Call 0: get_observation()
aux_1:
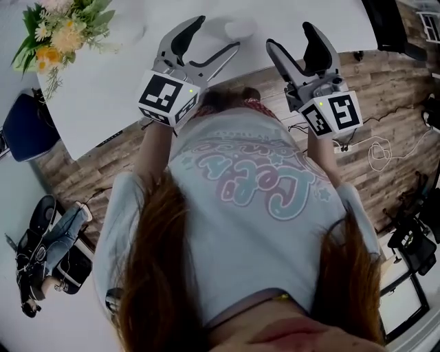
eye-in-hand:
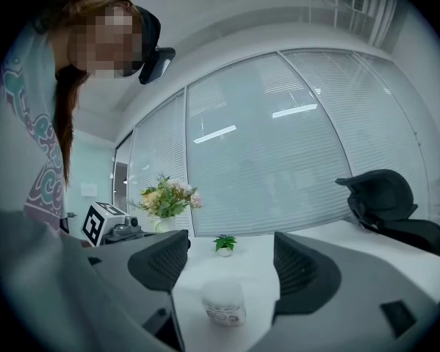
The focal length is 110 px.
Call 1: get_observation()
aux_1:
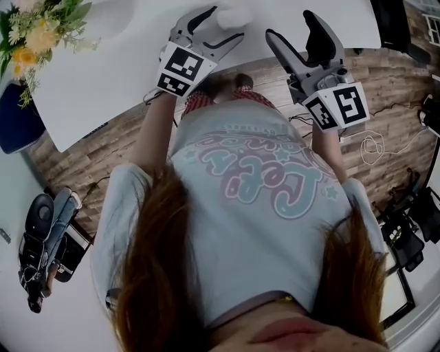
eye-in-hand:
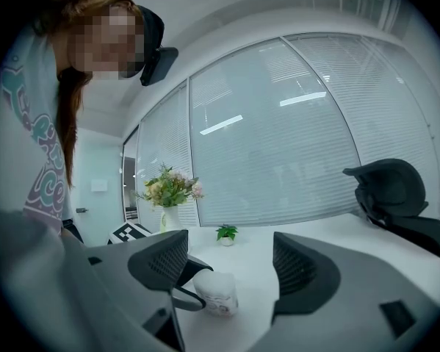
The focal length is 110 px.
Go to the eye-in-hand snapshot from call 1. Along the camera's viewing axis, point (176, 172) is 40.9 cm out.
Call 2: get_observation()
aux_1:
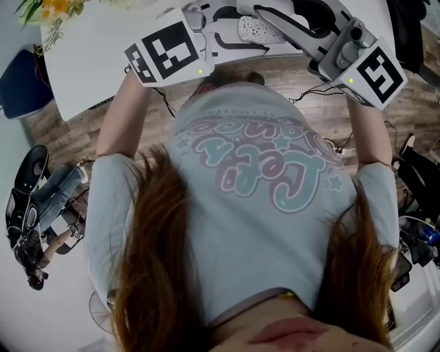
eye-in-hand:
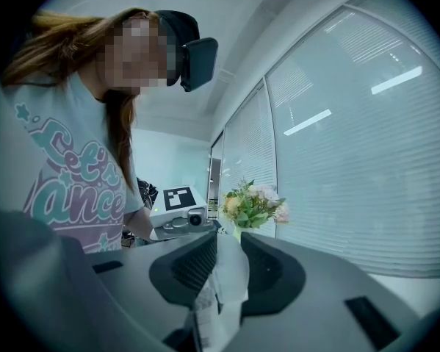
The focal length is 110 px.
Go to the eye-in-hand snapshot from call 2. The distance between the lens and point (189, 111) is 268.3 cm.
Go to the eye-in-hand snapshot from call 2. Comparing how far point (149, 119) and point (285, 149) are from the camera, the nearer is point (285, 149).
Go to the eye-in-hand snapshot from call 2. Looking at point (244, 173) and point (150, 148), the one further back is point (150, 148).
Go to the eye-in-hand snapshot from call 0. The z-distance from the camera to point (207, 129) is 84.1 cm.
